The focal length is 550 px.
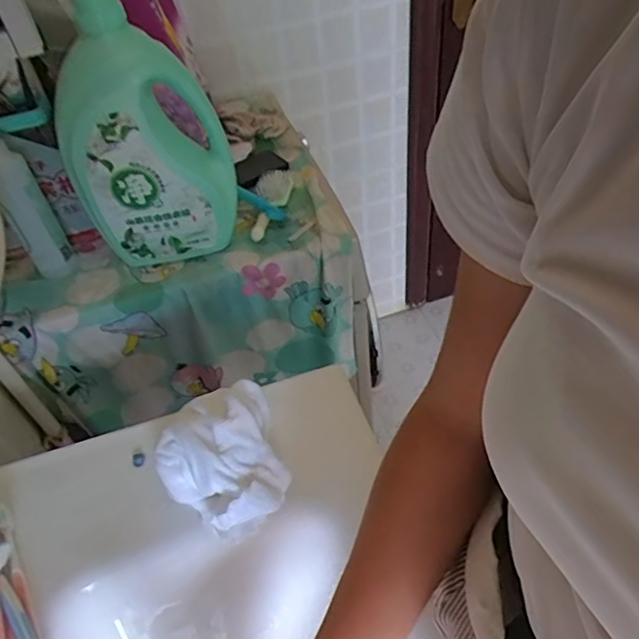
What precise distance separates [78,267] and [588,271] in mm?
860

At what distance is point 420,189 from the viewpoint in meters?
1.60

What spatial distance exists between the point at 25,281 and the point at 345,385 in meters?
0.56

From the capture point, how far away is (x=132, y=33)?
0.69 metres

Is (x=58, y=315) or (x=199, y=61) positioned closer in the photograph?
(x=58, y=315)

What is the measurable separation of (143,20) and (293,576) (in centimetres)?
71.8

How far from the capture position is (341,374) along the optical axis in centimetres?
69.0

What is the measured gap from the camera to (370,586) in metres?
0.36

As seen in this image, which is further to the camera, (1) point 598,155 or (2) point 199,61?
(2) point 199,61

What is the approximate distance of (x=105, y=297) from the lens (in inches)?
32.95

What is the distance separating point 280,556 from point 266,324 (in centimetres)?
43.7

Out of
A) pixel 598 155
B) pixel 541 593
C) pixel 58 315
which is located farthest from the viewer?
pixel 58 315

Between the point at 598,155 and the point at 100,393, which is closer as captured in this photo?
the point at 598,155

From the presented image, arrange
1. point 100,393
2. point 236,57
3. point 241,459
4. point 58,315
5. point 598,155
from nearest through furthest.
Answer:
point 598,155, point 241,459, point 58,315, point 100,393, point 236,57

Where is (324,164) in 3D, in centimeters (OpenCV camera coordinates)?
(1.2, -40.0, 146.2)

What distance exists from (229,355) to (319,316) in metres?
0.17

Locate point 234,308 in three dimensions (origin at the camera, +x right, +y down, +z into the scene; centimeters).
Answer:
(-13.5, -1.5, 88.2)

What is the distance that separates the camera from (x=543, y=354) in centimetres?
20.6

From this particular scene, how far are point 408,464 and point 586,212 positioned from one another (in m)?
0.23

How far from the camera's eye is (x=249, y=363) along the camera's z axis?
97.3cm

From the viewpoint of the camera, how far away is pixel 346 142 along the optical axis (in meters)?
1.44

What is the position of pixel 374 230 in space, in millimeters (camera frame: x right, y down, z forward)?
(164, -263, 1654)

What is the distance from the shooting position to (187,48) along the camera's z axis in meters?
1.08
